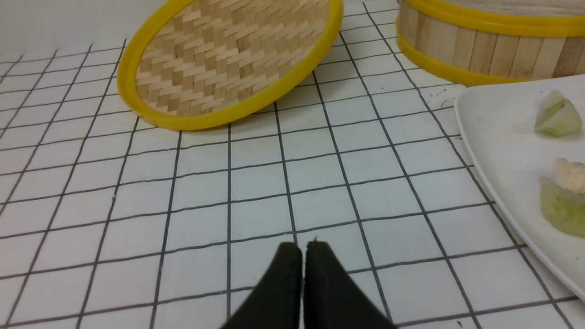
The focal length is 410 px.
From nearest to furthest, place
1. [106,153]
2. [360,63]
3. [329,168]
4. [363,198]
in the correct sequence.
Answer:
1. [363,198]
2. [329,168]
3. [106,153]
4. [360,63]

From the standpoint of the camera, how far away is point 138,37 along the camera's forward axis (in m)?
0.504

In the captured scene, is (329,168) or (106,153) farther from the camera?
(106,153)

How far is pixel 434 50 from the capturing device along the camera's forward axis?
0.418m

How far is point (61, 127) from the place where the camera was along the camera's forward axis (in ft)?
1.402

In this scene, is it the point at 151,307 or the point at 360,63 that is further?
the point at 360,63

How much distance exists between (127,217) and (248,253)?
108mm

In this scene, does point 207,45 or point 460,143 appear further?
point 207,45

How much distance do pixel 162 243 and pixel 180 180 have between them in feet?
0.220

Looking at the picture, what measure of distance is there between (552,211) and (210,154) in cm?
26.7

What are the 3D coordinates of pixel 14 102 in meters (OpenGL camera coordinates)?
(-0.319, 0.077, -0.473)

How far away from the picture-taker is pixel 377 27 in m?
0.529

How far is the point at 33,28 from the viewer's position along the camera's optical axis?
546 mm

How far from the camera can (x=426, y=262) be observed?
269 mm

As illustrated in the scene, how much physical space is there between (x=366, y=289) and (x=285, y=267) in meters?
0.176

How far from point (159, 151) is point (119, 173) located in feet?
0.132

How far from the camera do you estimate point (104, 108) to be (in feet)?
1.462

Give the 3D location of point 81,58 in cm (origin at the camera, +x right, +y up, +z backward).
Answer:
(-27.6, 14.5, -54.0)

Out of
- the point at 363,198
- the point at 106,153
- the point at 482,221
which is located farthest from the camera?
the point at 106,153

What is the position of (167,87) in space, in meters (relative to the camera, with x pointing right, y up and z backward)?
(-0.139, 0.090, -0.455)

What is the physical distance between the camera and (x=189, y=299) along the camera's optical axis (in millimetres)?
266

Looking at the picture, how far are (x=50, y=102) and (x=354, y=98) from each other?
33.8 cm

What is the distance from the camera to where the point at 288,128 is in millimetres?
390
